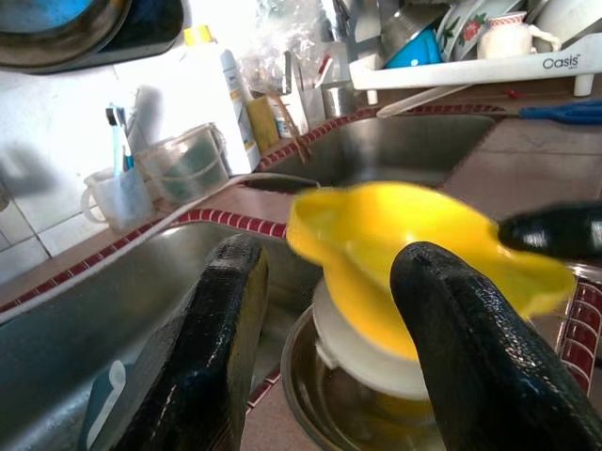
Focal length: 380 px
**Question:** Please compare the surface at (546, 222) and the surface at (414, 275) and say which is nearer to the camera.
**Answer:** The surface at (414, 275)

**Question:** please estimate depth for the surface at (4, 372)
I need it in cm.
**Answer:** 41.4 cm

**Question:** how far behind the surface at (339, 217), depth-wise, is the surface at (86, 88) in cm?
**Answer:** 28.1 cm

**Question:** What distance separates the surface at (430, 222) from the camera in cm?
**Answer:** 25.5 cm

